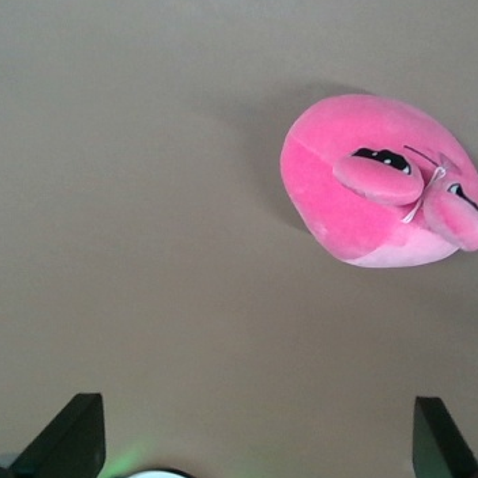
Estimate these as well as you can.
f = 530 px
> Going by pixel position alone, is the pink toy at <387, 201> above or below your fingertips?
Above
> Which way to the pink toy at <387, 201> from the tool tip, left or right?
Right
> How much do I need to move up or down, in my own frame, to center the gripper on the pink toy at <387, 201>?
6.4 centimeters up
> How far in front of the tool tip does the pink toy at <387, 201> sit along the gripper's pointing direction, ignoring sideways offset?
19.1 centimeters
